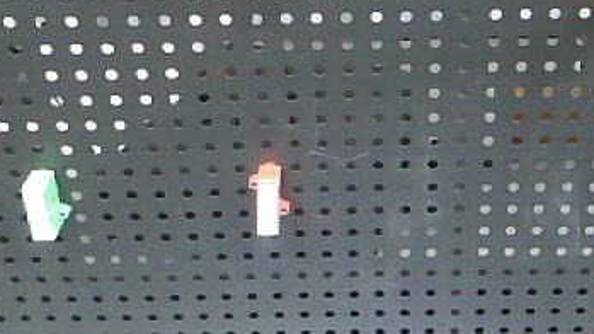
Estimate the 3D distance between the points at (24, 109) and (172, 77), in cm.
8.8
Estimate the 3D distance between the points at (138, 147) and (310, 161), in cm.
9.7
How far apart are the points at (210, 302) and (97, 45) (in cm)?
18.5
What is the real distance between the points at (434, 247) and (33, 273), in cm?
24.7
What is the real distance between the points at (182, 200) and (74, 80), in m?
0.093
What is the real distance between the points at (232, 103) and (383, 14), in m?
0.098
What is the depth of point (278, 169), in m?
0.479
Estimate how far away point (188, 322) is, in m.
0.535
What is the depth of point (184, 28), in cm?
43.9
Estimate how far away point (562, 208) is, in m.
0.497
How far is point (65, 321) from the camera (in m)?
0.533
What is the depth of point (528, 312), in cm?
53.5
